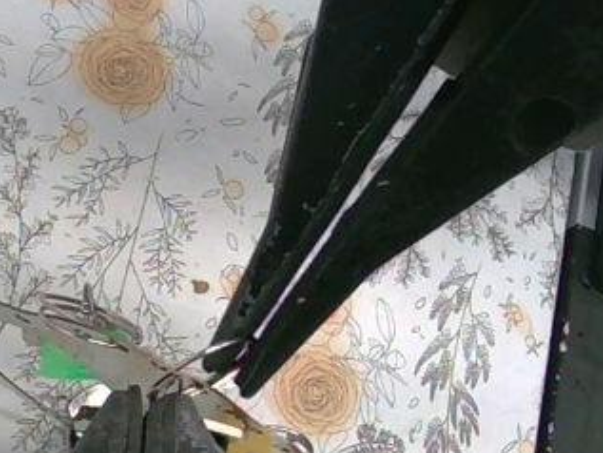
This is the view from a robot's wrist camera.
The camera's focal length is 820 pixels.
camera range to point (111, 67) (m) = 0.381
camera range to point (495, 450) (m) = 0.379
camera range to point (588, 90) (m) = 0.113
